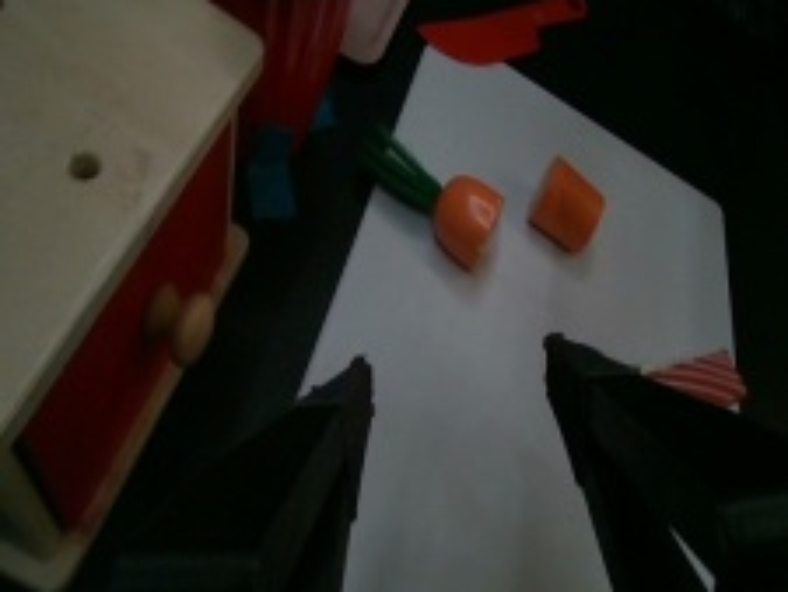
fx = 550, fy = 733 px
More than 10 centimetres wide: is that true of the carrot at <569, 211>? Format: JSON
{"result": false}
